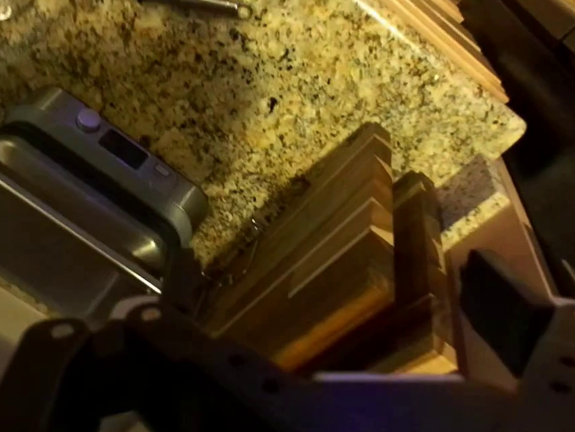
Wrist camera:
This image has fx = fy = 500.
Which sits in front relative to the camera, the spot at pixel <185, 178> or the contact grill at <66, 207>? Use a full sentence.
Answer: Depth-wise, of the spot at pixel <185, 178> and the contact grill at <66, 207>, the nearer is the contact grill at <66, 207>.
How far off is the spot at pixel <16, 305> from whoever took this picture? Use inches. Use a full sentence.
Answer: The range from the camera to the spot at pixel <16, 305> is 30.0 in.
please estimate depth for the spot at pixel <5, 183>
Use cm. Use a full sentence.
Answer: In this image, the depth of the spot at pixel <5, 183> is roughly 52.7 cm.
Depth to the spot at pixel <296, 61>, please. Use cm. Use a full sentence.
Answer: The spot at pixel <296, 61> lies at roughly 61.1 cm from the camera.
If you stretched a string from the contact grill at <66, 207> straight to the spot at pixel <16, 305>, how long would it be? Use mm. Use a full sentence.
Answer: The segment joining the contact grill at <66, 207> and the spot at pixel <16, 305> has a length of 280 mm.
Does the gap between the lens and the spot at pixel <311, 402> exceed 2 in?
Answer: Yep
